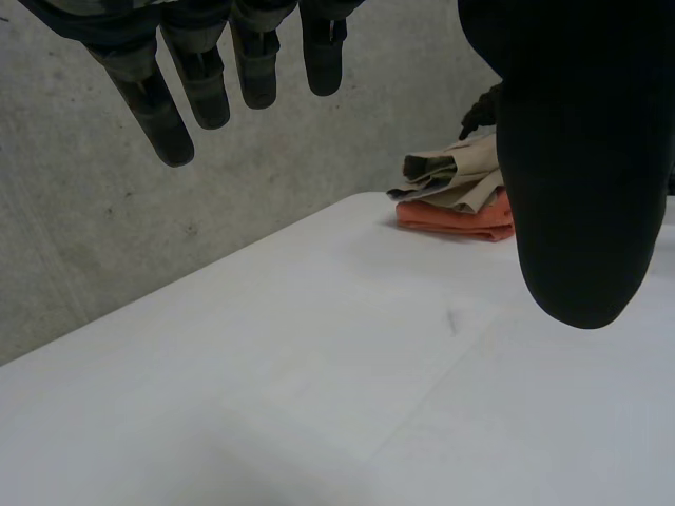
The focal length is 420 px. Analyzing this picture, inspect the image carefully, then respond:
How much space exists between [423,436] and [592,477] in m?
0.105

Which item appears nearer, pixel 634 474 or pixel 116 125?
pixel 634 474

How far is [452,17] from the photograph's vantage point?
1.232 metres

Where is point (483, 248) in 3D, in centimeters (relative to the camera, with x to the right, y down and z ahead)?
(20.0, -1.1, 57.1)

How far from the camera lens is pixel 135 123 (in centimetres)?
66.0

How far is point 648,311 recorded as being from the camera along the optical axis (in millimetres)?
376

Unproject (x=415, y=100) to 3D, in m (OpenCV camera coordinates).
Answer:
(0.214, -0.436, 1.153)

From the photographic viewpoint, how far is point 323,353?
42.5 cm

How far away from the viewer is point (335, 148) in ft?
3.179

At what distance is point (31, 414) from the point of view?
440 mm

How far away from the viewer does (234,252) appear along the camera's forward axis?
2.672 feet

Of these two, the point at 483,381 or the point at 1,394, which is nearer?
the point at 483,381

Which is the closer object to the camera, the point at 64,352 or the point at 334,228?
the point at 64,352

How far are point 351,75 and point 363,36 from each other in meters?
0.104

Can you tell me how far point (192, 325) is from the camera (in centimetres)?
55.1

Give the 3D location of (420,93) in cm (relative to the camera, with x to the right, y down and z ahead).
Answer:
(23.1, -46.3, 116.8)

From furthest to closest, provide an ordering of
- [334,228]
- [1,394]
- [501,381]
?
[334,228] → [1,394] → [501,381]

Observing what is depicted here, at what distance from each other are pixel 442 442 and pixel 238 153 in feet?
2.163

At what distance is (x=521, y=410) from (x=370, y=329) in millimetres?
179

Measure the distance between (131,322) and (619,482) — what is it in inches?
23.54

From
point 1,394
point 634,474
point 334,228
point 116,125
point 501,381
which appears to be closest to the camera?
point 634,474

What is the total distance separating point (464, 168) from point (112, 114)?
1.772ft

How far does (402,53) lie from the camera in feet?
3.582
